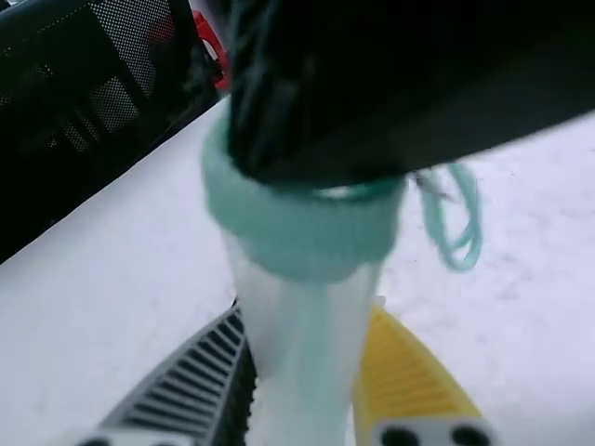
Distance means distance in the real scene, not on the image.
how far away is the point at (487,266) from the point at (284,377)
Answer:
216 mm.
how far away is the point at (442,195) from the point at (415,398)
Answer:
254 mm.
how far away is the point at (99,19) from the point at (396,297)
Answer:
442 mm.
